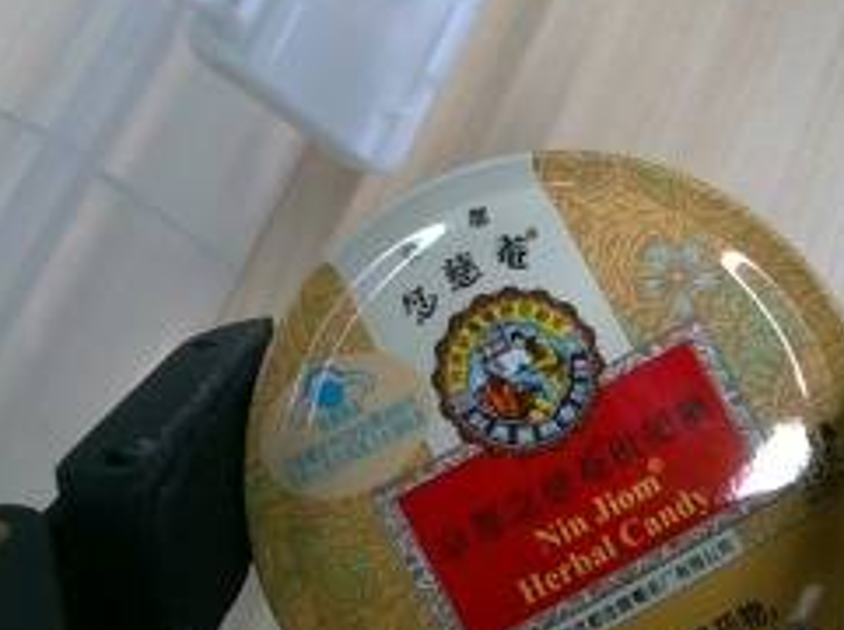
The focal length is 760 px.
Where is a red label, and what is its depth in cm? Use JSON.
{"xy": [537, 523], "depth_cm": 7.6}
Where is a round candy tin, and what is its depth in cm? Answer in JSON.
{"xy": [569, 463], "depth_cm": 7.6}
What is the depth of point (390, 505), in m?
0.08
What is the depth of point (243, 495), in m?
0.09
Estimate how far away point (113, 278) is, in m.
0.21
